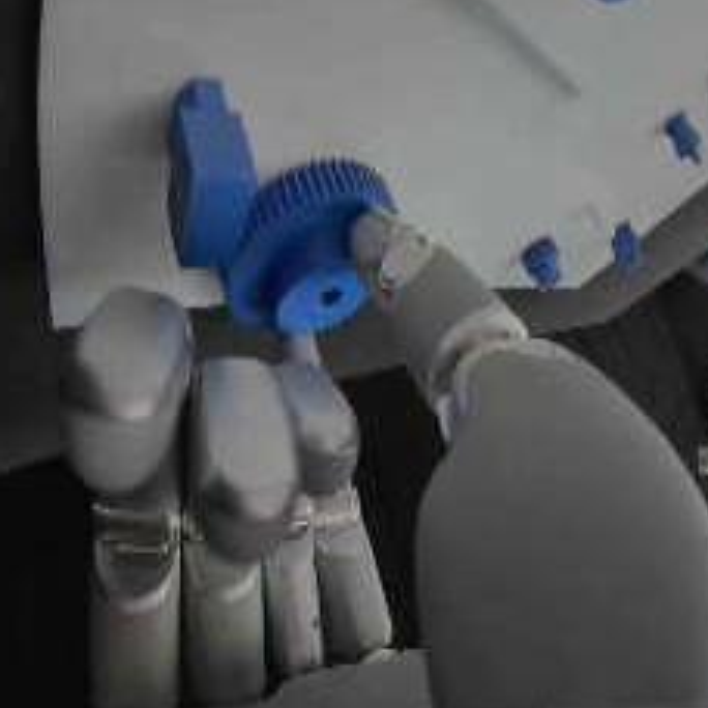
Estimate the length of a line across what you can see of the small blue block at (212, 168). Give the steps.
True size ≈ 3.2 cm
Edges: (212, 79), (212, 268)
Apparent size = 268 − 79 = 189 px
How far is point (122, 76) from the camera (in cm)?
6.2
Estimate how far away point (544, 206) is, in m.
0.19
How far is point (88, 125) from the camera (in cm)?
6.6
